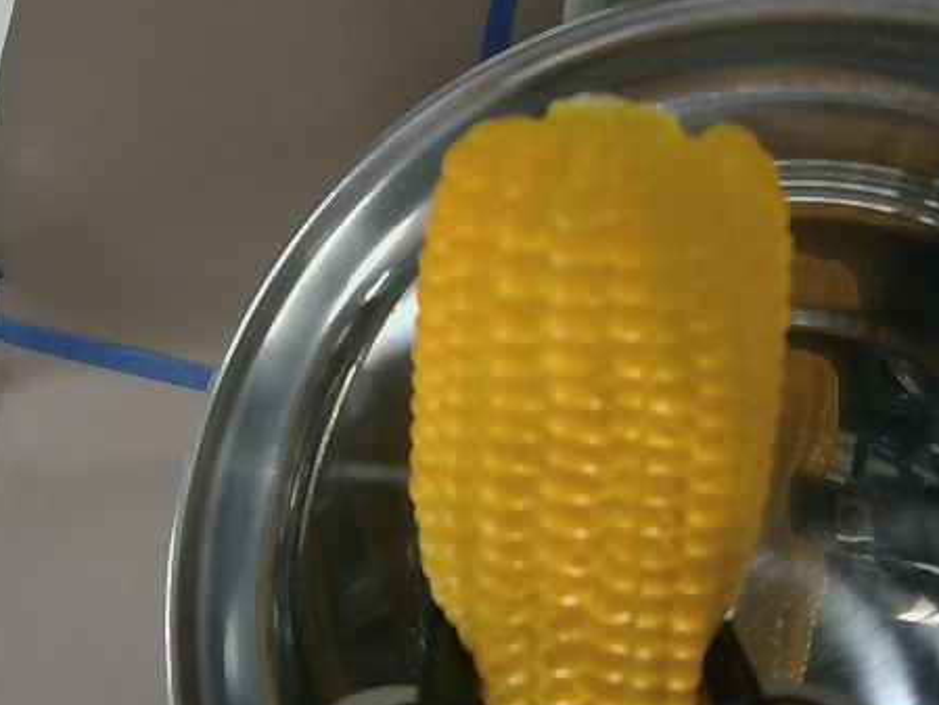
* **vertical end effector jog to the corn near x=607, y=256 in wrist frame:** up: 6.7 cm
